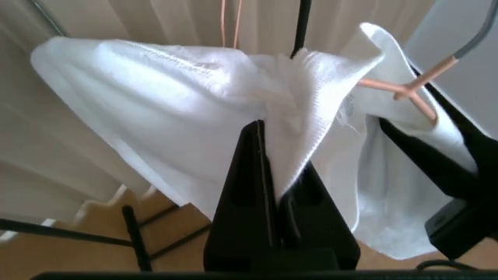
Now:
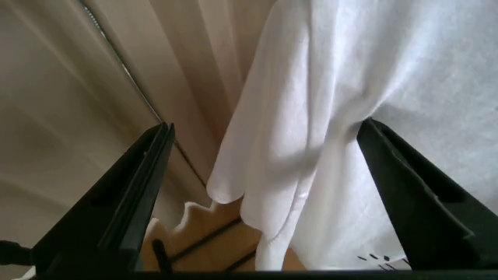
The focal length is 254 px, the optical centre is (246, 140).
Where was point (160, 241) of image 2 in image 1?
[131, 208]
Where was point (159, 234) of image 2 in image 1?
[130, 201]
